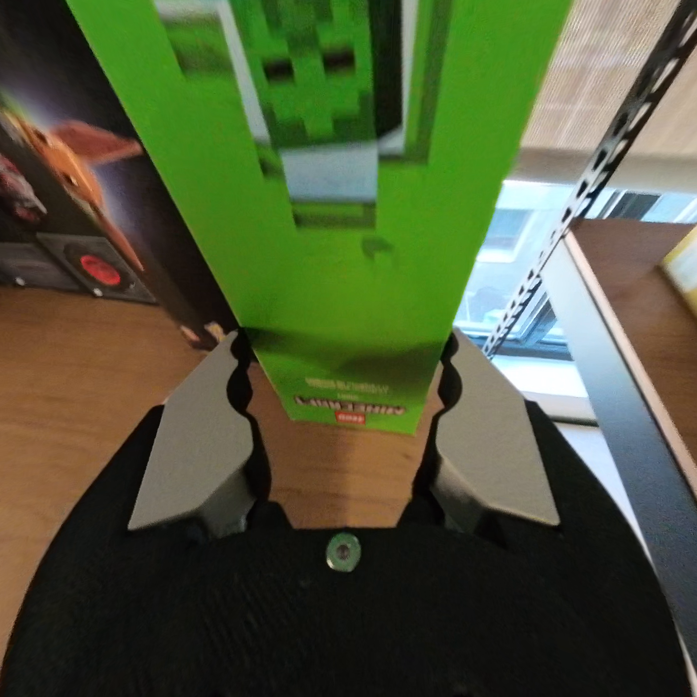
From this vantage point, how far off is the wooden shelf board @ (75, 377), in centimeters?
24.4
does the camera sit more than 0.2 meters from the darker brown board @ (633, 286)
yes
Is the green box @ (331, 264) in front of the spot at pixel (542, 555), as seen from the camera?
no
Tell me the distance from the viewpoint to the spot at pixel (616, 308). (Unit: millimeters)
277
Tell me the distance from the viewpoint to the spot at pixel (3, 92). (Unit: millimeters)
109
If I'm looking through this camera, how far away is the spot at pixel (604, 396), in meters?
0.269
